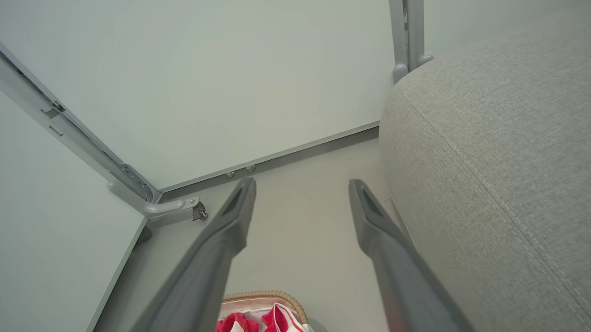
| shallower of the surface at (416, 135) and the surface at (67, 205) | surface at (416, 135) |
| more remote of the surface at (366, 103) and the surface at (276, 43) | surface at (366, 103) |
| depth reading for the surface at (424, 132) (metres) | 0.305 |
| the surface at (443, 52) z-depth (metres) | 0.616 |
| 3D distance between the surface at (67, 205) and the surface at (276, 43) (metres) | 0.695 |
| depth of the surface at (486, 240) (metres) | 0.205 |
